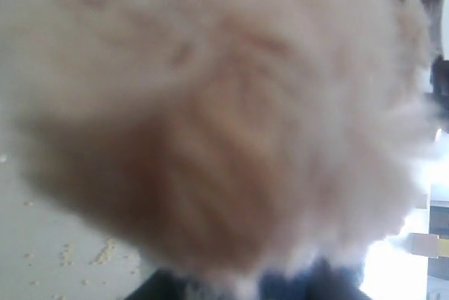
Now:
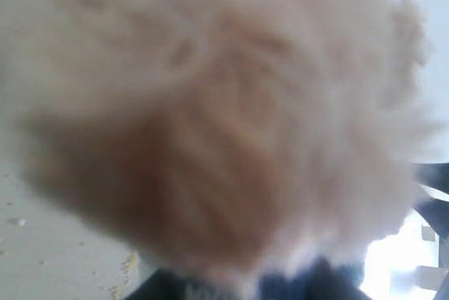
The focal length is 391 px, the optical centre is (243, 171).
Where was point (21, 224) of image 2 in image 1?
[1, 161]
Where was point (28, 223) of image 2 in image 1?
[9, 161]
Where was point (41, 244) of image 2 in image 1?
[25, 184]
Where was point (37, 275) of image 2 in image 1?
[22, 217]
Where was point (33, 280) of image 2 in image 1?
[18, 222]
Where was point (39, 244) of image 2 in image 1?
[23, 184]
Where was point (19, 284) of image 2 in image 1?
[3, 225]
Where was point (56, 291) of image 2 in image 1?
[44, 235]
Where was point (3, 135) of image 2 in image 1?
out of view
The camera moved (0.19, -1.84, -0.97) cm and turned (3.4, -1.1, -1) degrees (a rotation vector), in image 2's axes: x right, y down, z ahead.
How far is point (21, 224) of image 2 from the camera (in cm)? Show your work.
Match in image 1: (1, 161)
Lens distortion: small
With the camera's turn undone = (1, 161) rotated by (-3.4, 1.1, 1) degrees = (11, 180)
Shift in y = 180 - 224 = -44 px
Pixels from centre = 180 - 171 = 9 px
Depth = (focal length * move down - pixels from centre * move ahead) / shift = (391 * (-1.84) - 9 * (-0.97)) / (-44) = (-719.44 - (-8.73)) / (-44) = -710.71 / (-44) = 16.2 cm
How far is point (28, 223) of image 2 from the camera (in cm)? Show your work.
Match in image 1: (9, 161)
Lens distortion: small
With the camera's turn undone = (9, 161) rotated by (-3.4, 1.1, 1) degrees = (19, 180)
Shift in y = 180 - 223 = -43 px
Pixels from centre = 180 - 171 = 9 px
Depth = (focal length * move down - pixels from centre * move ahead) / shift = (391 * (-1.84) - 9 * (-0.97)) / (-43) = (-719.44 - (-8.73)) / (-43) = -710.71 / (-43) = 16.5 cm
